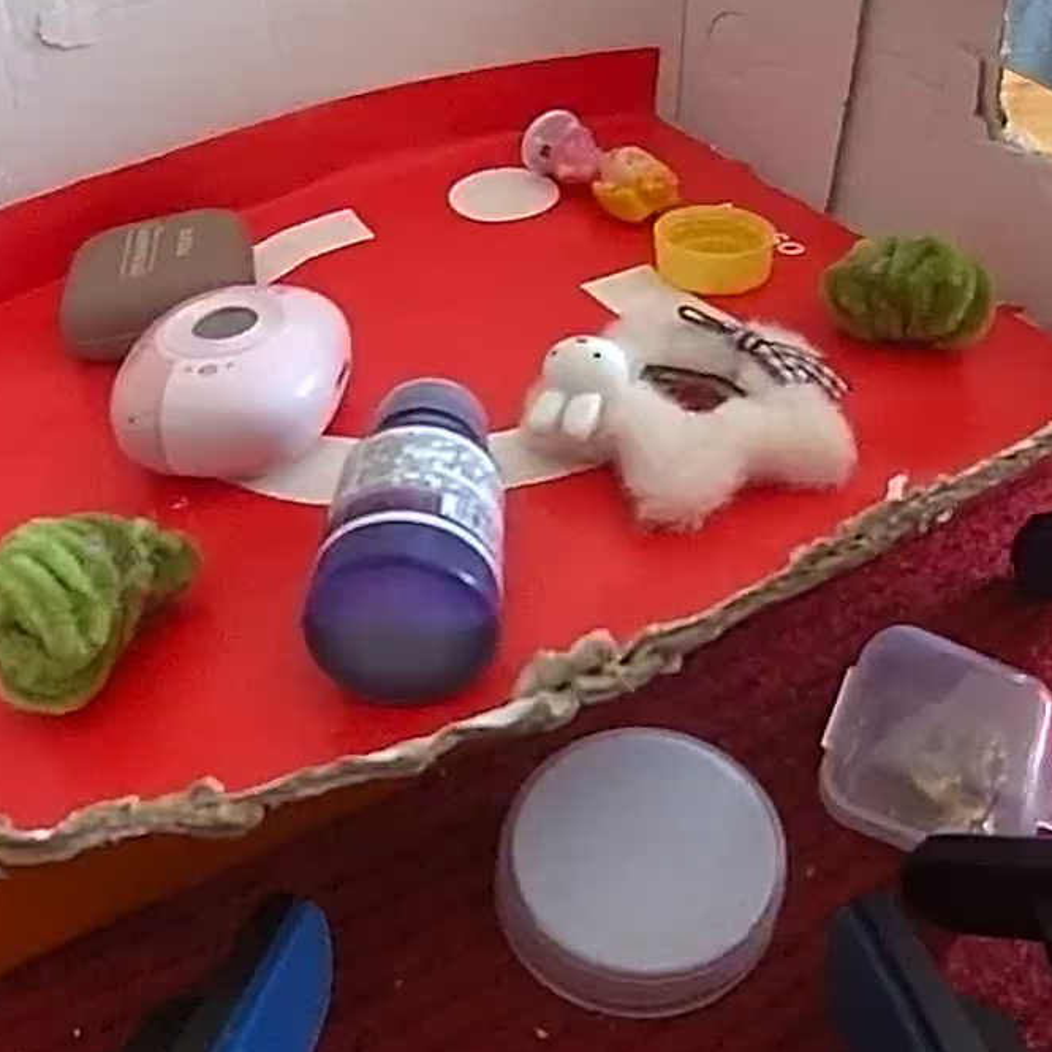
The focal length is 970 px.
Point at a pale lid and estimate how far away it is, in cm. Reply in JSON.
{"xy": [639, 872], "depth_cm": 11.9}
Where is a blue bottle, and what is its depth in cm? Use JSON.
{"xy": [407, 540], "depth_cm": 12.0}
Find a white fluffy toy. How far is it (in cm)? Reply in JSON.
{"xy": [707, 413], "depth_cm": 16.6}
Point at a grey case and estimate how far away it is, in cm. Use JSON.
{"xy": [154, 279], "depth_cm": 19.1}
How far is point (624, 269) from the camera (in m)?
0.23
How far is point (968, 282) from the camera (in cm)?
18.2
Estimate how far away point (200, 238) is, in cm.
20.2
